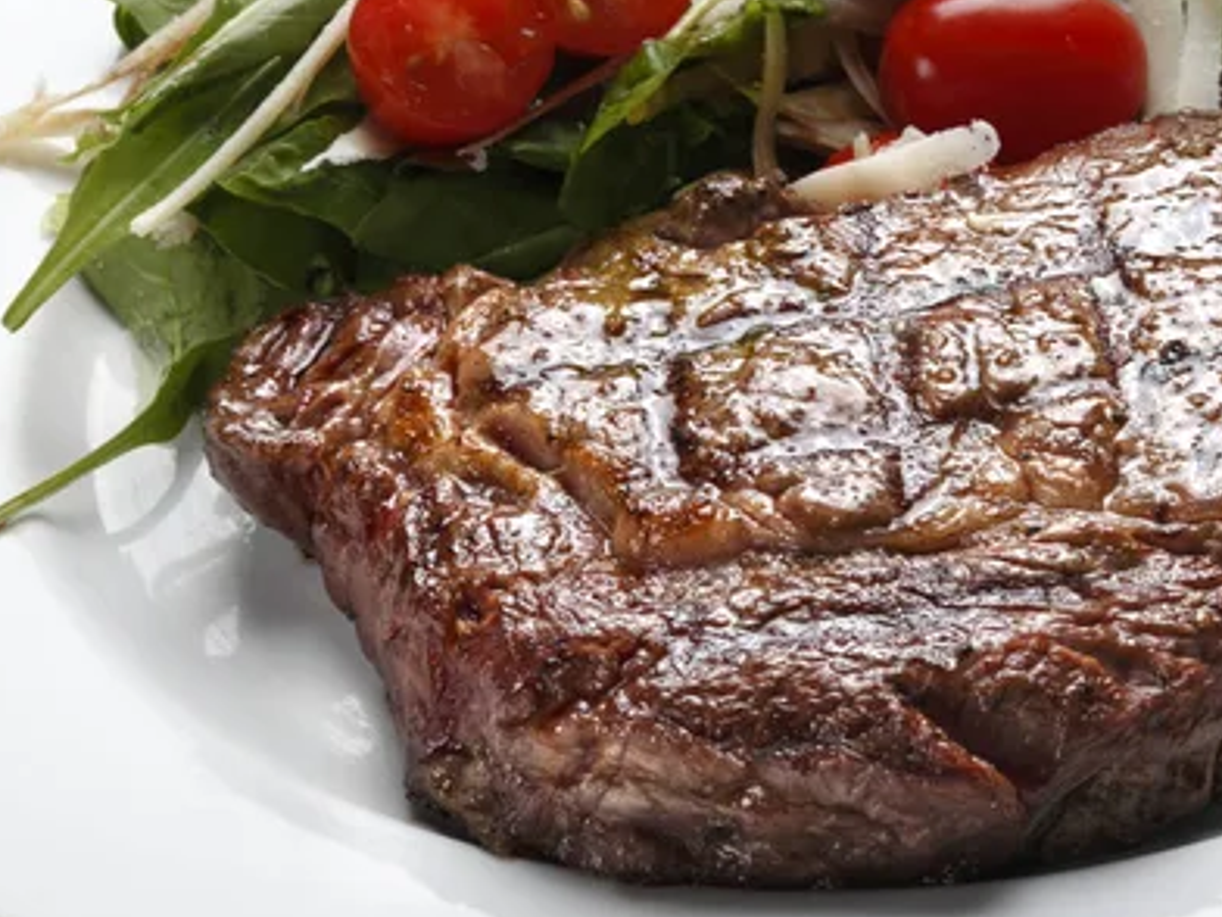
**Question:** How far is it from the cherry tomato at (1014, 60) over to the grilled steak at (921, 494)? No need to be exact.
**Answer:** approx. 5 in

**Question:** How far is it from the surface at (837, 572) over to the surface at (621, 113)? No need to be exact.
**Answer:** approx. 5 in

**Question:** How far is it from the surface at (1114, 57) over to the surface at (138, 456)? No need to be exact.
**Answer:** approx. 6 in

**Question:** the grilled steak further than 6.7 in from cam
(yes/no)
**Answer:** yes

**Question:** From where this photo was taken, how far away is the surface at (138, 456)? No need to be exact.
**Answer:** approx. 18 in

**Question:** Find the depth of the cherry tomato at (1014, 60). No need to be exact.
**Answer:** approx. 20 in

